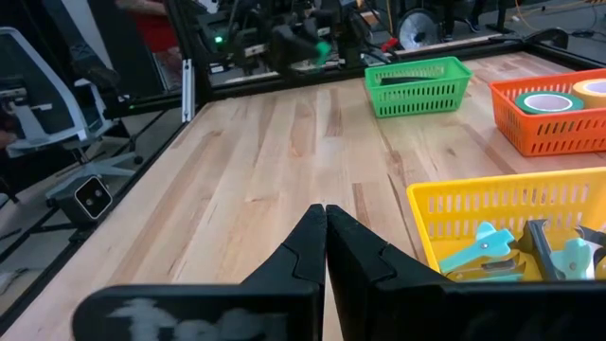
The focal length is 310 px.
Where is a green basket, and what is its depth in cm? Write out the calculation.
Position in the image: (426, 96)
Edge pixels: (369, 92), (468, 81)
Span in pixels = √((468 - 369)² + (92 - 81)²) = 100 px
Physical span ≈ 14.0 cm
Depth = focal length × physical span / span in pixels = 310 × 14.0 / 100 = 43.4 cm
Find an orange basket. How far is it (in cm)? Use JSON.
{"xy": [562, 133], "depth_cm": 31.7}
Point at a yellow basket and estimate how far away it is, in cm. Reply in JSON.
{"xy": [561, 197], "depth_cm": 23.7}
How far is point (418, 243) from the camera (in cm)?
27.0
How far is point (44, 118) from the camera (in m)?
1.776
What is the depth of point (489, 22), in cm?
384.5
